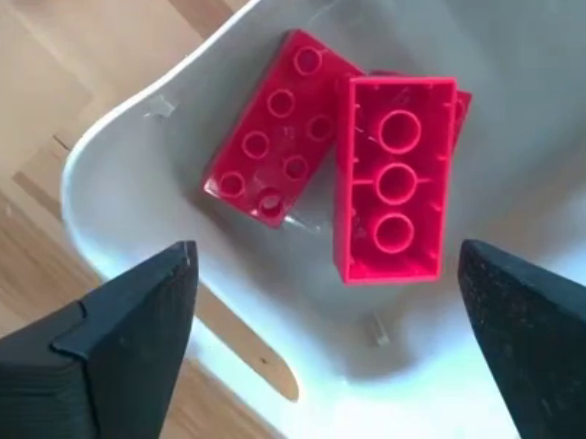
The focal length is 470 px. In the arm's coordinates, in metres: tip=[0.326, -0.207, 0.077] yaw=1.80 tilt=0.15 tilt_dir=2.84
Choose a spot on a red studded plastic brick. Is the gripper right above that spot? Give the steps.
Red studded plastic brick: pixel (277, 142)
Going straight down, the gripper lands at: (307, 191)
Error right in the picture ≈ -0.010 m
Error up in the picture ≈ 0.019 m
Picture right, in the arm's axes = (cos(yaw), sin(yaw)) = (cos(1.80), sin(1.80)) = (-0.227, 0.974)
Picture up, in the arm's axes = (-sin(yaw), cos(yaw)) = (-0.974, -0.227)
Move = error right · picture right + error up · picture up = -0.010 · (-0.227, 0.974) + 0.019 · (-0.974, -0.227) = (-0.016, -0.014) m
New position = tip + move = (0.326, -0.207) + (-0.016, -0.014) = (0.310, -0.221) m
Distance to move = √((-0.016)² + (-0.014)²) = 0.021 m
Lined up (within 0.02 m)? 0.021 ≥ 0.02, so no
